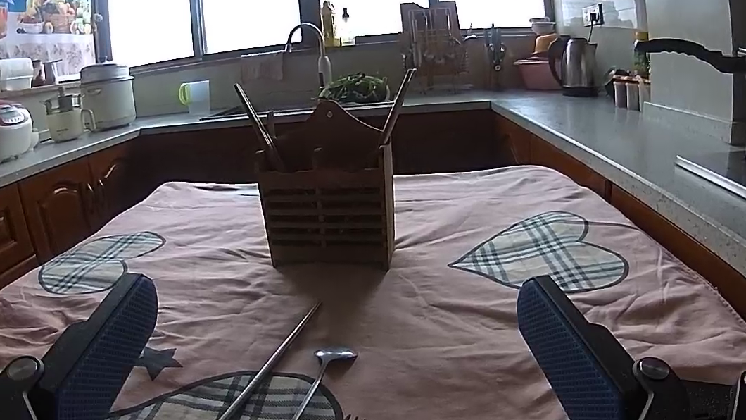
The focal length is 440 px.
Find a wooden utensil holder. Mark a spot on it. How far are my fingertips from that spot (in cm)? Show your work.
Where the fingertips would meet: at (338, 269), depth ≈ 12.9 cm
Wooden utensil holder: at (319, 215), depth ≈ 47.6 cm
Forward = object depth - fingertip depth = 47.6 - 12.9 = 34.7 cm
Right of the fingertips ≈ -1.8 cm
Down from the fingertips ≈ 3.5 cm
Total distance = √(forward² + right² + down²) = √(34.7² + (-1.8)² + 3.5²) = 34.9 cm
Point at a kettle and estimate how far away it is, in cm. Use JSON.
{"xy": [569, 56], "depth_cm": 144.5}
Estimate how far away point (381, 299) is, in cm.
40.3
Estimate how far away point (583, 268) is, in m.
0.38
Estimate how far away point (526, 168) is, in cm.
76.2
